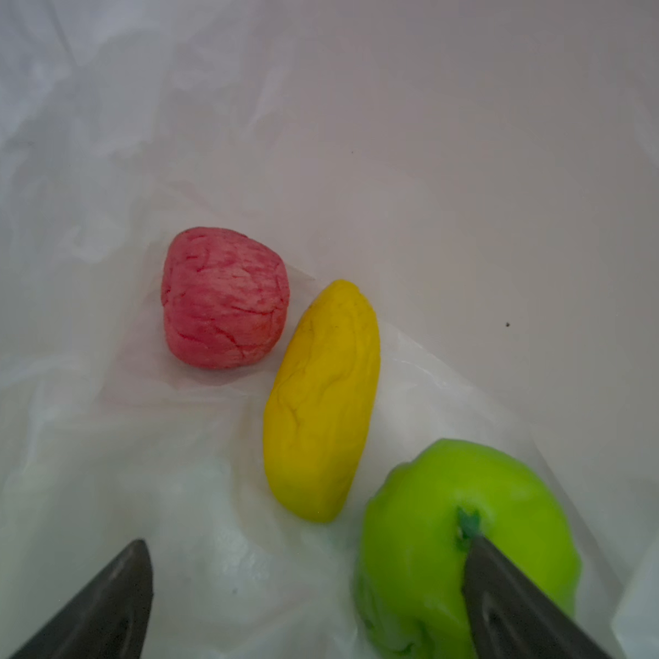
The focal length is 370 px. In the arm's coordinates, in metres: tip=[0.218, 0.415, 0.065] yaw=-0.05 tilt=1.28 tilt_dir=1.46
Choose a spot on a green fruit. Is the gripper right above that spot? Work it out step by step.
Green fruit: pixel (466, 490)
Spot straight below the gripper: (268, 621)
Gap right in the picture ≈ 0.051 m
Gap up in the picture ≈ 0.021 m
Picture right, in the arm's axes = (cos(yaw), sin(yaw)) = (cos(-0.05), sin(-0.05)) = (0.999, -0.050)
Picture up, in the arm's axes = (-sin(yaw), cos(yaw)) = (0.050, 0.999)
Move = gap right · picture right + gap up · picture up = 0.051 · (0.999, -0.050) + 0.021 · (0.050, 0.999) = (0.052, 0.018) m
Target = tip + move = (0.218, 0.415) + (0.052, 0.018) = (0.270, 0.433) m
Length of the move = √(0.052² + 0.018²) = 0.055 m
Lined up (within 0.02 m)? 0.055 ≥ 0.02, so no
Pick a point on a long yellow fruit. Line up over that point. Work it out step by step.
Long yellow fruit: pixel (319, 403)
Spot straight below the gripper: (268, 621)
Gap right in the picture ≈ 0.015 m
Gap up in the picture ≈ 0.075 m
Picture right, in the arm's axes = (cos(yaw), sin(yaw)) = (cos(-0.05), sin(-0.05)) = (0.999, -0.050)
Picture up, in the arm's axes = (-sin(yaw), cos(yaw)) = (0.050, 0.999)
Move = gap right · picture right + gap up · picture up = 0.015 · (0.999, -0.050) + 0.075 · (0.050, 0.999) = (0.019, 0.074) m
Target = tip + move = (0.218, 0.415) + (0.019, 0.074) = (0.237, 0.489) m
Length of the move = √(0.019² + 0.074²) = 0.076 m
Lined up before moving (within 0.02 m)? 0.076 ≥ 0.02, so no
